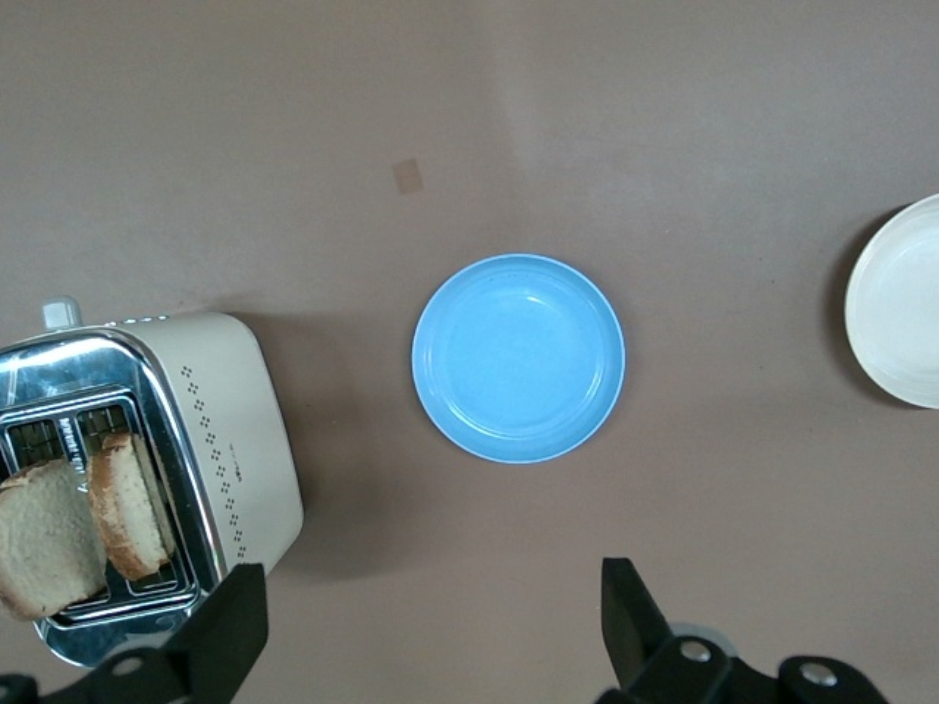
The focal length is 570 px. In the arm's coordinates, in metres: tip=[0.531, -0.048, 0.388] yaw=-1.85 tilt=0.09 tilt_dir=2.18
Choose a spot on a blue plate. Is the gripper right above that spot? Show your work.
Blue plate: at (520, 348)
Going straight down, the gripper lands at: (486, 359)
Offset right in the image ≈ 0.032 m
Offset up in the image ≈ 0.011 m
Image right, in the arm's axes = (cos(yaw), sin(yaw)) = (cos(-1.85), sin(-1.85)) = (-0.276, -0.961)
Image up, in the arm's axes = (-sin(yaw), cos(yaw)) = (0.961, -0.276)
Move = offset right * image right + offset up * image up = 0.032 * (-0.276, -0.961) + 0.011 * (0.961, -0.276) = (0.002, -0.034) m
Target = tip + move = (0.531, -0.048) + (0.002, -0.034) = (0.533, -0.082) m
Length of the move = sqrt(0.002^2 + (-0.034)^2) = 0.034 m
Lined up (within 0.02 m)? 0.034 >= 0.02, so no
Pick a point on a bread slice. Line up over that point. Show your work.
Bread slice: at (128, 509)
Going straight down, the gripper lands at: (486, 359)
Offset right in the image ≈ -0.228 m
Offset up in the image ≈ -0.064 m
Image right, in the arm's axes = (cos(yaw), sin(yaw)) = (cos(-1.85), sin(-1.85)) = (-0.276, -0.961)
Image up, in the arm's axes = (-sin(yaw), cos(yaw)) = (0.961, -0.276)
Move = offset right * image right + offset up * image up = -0.228 * (-0.276, -0.961) + (-0.064) * (0.961, -0.276) = (0.001, 0.237) m
Target = tip + move = (0.531, -0.048) + (0.001, 0.237) = (0.532, 0.189) m
Length of the move = sqrt(0.001^2 + 0.237^2) = 0.237 m
Lined up before the move (within 0.02 m)? 0.237 >= 0.02, so no
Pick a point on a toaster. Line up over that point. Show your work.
Toaster: at (181, 382)
Going straight down, the gripper lands at: (486, 359)
Offset right in the image ≈ -0.215 m
Offset up in the image ≈ 0.010 m (measured parallel to the ground, though from here the point appears below the landing spot)
Image right, in the arm's axes = (cos(yaw), sin(yaw)) = (cos(-1.85), sin(-1.85)) = (-0.276, -0.961)
Image up, in the arm's axes = (-sin(yaw), cos(yaw)) = (0.961, -0.276)
Move = offset right * image right + offset up * image up = -0.215 * (-0.276, -0.961) + 0.010 * (0.961, -0.276) = (0.069, 0.204) m
Target = tip + move = (0.531, -0.048) + (0.069, 0.204) = (0.600, 0.156) m
Length of the move = sqrt(0.069^2 + 0.204^2) = 0.215 m
Lined up before the move (within 0.02 m)? 0.215 >= 0.02, so no
